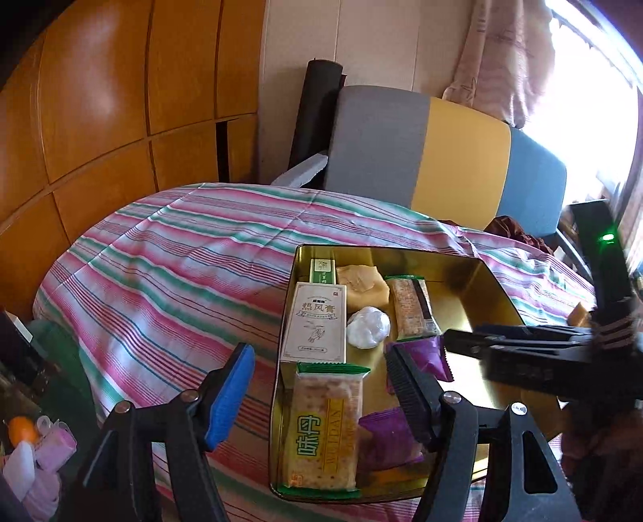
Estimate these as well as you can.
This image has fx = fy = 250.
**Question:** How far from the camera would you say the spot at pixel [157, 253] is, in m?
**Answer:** 0.357 m

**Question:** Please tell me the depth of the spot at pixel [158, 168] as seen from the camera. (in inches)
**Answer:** 26.4 in

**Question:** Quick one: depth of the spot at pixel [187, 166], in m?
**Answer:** 0.810 m

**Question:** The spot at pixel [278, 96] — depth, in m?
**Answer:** 1.057 m

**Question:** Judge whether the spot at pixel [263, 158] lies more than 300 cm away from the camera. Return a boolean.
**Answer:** False

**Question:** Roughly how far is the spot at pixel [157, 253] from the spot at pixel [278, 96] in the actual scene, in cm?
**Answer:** 118.7 cm

